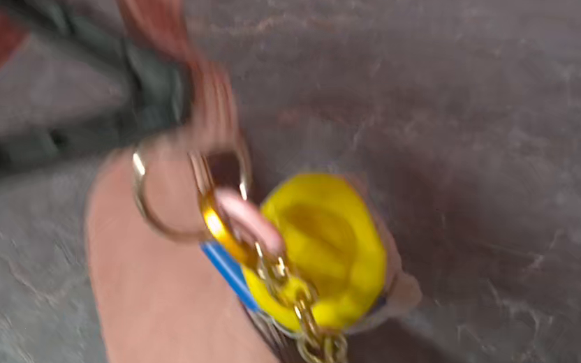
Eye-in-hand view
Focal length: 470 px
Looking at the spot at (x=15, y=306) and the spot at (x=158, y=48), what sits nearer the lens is the spot at (x=158, y=48).
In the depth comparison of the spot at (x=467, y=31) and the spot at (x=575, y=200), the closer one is the spot at (x=575, y=200).
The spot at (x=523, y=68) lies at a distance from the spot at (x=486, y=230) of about 12.5 centimeters.
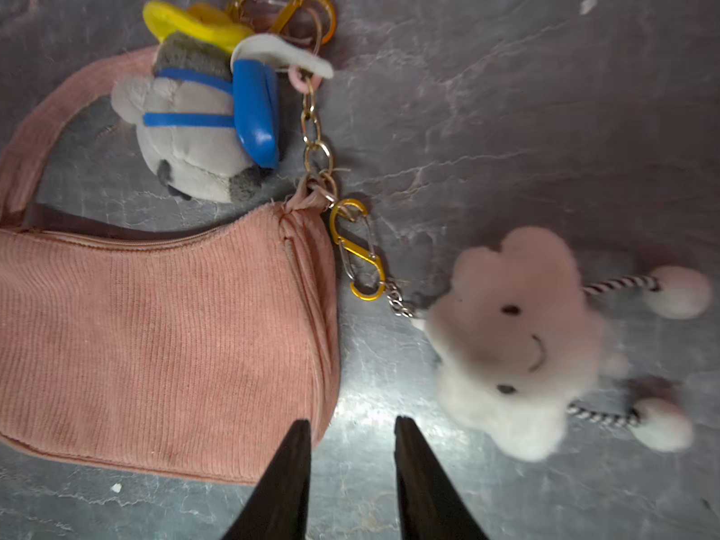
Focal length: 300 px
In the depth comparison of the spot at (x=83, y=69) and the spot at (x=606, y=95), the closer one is the spot at (x=606, y=95).
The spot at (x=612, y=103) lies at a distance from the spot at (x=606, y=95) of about 0.5 centimeters.
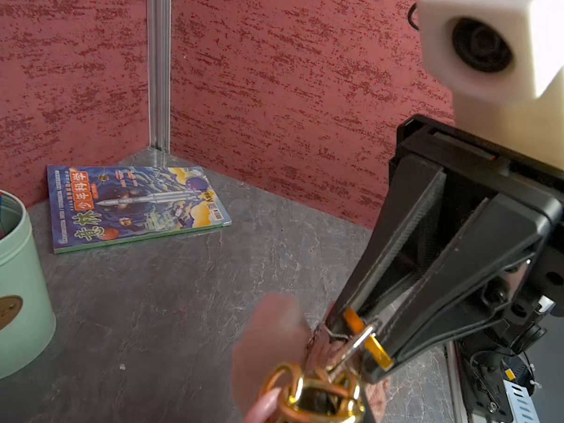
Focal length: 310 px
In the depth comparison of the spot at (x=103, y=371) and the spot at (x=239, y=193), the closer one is the spot at (x=103, y=371).
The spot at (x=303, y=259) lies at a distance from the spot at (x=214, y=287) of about 17.0 centimeters.
